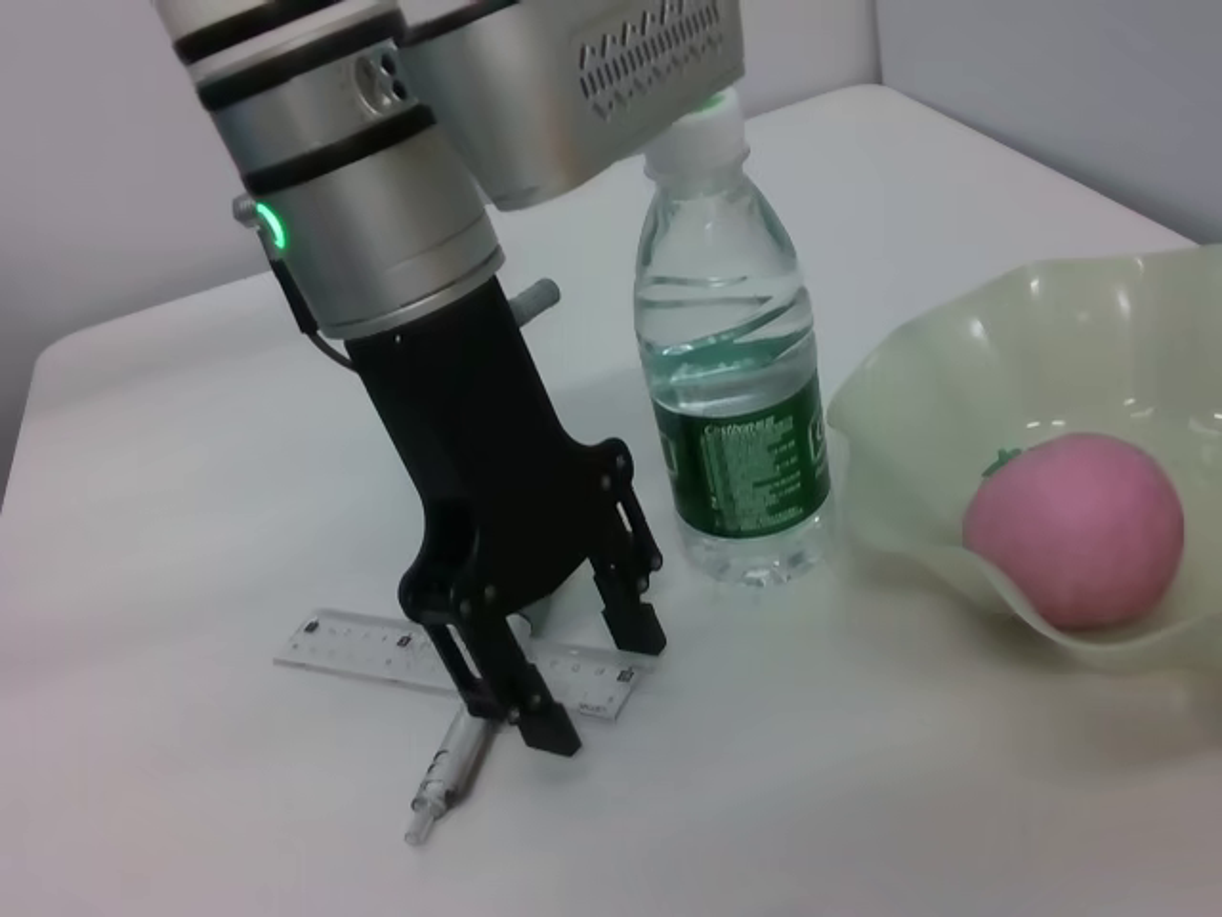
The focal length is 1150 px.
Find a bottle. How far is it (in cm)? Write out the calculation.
Position in the image: (736, 402)
Opposite edges: (642, 359), (812, 322)
Apparent size = sqrt((812 - 642)^2 + (359 - 322)^2) = 174 px
True size ≈ 5.8 cm
Distance = focal length * true size / apparent size = 1150 * 5.8 / 174 = 38.3 cm
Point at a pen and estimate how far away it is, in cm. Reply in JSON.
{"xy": [443, 784], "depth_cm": 37.5}
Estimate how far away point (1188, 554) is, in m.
0.40
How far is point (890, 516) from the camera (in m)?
0.39
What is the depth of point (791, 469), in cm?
39.9
